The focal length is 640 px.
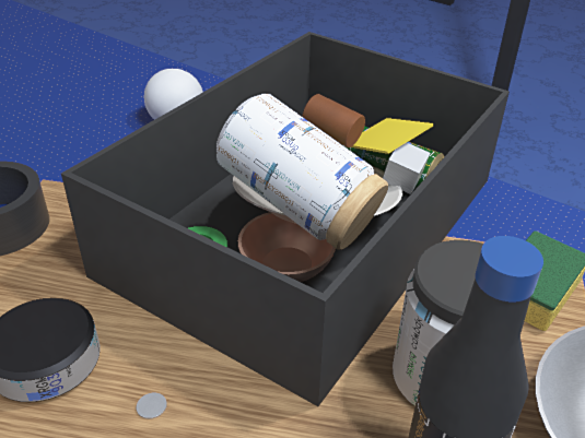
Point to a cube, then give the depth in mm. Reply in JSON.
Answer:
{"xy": [406, 167], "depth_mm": 639}

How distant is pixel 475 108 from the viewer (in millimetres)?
713

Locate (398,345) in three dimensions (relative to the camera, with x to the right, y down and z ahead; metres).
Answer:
(0.084, 0.101, 0.507)

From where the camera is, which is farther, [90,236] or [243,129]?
[90,236]

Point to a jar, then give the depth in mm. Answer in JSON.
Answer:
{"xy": [300, 170], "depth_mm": 517}

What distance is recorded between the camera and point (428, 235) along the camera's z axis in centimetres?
61.1

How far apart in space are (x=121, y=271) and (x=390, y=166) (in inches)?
10.93

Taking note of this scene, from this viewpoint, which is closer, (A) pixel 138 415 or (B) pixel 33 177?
(A) pixel 138 415

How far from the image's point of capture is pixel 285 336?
487 mm

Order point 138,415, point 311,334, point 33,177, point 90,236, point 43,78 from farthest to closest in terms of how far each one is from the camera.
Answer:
point 43,78 → point 33,177 → point 90,236 → point 138,415 → point 311,334

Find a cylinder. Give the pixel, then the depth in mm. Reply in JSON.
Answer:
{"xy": [335, 120], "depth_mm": 657}

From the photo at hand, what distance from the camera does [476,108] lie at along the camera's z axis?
712mm

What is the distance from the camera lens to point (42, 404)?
1.688 feet

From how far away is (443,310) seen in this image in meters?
0.44

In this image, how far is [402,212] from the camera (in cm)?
51.5

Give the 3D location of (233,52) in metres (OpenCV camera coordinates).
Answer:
(-0.249, -0.704, 2.737)

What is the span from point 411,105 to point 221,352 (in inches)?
14.99

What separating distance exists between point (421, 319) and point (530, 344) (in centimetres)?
16.7

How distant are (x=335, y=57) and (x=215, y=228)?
0.886ft

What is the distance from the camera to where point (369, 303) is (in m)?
0.53
